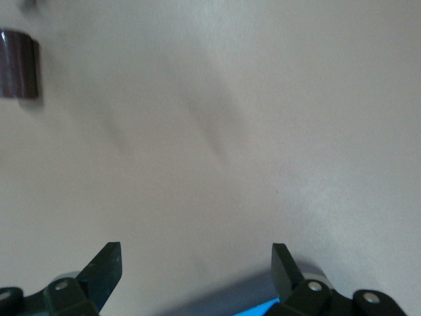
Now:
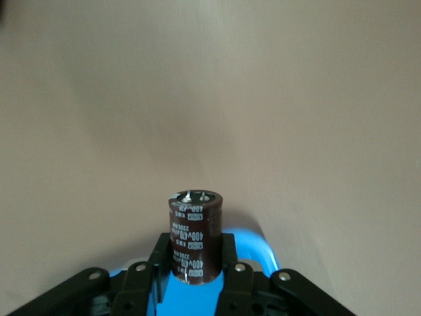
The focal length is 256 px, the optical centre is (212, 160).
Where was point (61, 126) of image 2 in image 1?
[118, 198]
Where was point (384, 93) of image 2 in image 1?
out of view
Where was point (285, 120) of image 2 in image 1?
[344, 173]
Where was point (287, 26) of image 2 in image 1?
[342, 76]
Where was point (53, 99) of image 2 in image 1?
[106, 172]
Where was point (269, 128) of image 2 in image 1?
[327, 182]
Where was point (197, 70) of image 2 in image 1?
[249, 132]
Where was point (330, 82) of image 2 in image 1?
[391, 131]
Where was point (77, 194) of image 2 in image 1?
[143, 257]
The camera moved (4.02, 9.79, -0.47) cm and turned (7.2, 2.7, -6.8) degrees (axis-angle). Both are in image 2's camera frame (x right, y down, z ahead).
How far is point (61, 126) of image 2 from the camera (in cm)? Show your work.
Same point in image 1: (118, 198)
Lens distortion: small
With the camera's turn undone = (118, 198) rotated by (-7.2, -2.7, 6.8) degrees = (96, 220)
Shift in y = 220 − 126 = 94 px
Pixels from centre = 220 − 160 = 60 px
Depth = (focal length × move down − pixels from centre × move ahead) ÷ shift = (256 × 9.79 − 60 × (-0.47)) ÷ 94 = (2506.24 − (-28.2)) ÷ 94 = 2534.44 ÷ 94 = 27.0 cm
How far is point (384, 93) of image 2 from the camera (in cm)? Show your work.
Same point in image 1: out of view, so can't triangulate
Estimated depth ≈ 24.4 cm
